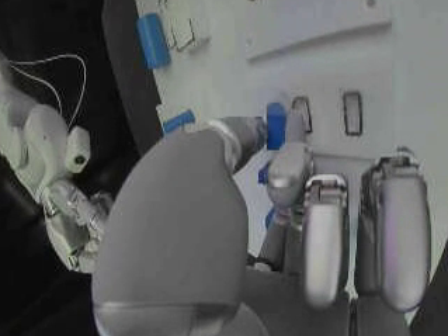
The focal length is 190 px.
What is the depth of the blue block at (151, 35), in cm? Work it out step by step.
Real span ≈ 6.3 cm
Edge pixels: (146, 14), (160, 66)
Span in the image = √((160 − 146)² + (66 − 14)²) = 54 px
Distance = focal length × real span ÷ span in the image = 190 × 6.3 ÷ 54 = 22.2 cm
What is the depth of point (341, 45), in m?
0.104
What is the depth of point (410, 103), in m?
0.088
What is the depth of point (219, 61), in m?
0.178
